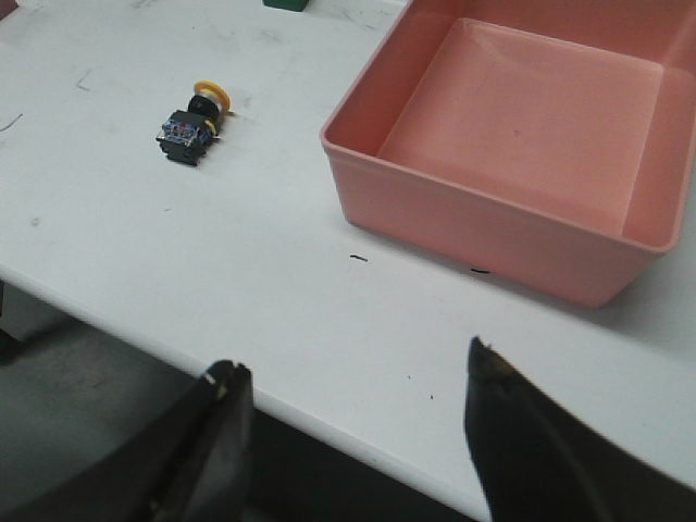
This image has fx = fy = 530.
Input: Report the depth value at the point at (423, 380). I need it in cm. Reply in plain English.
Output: The camera is separated from the point at (423, 380) by 38.3 cm.
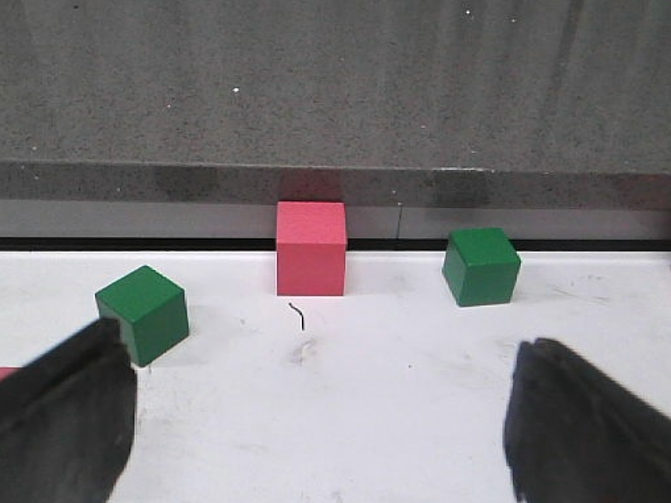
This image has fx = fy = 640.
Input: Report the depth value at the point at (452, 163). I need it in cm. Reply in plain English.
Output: The camera is separated from the point at (452, 163) by 58.2 cm.
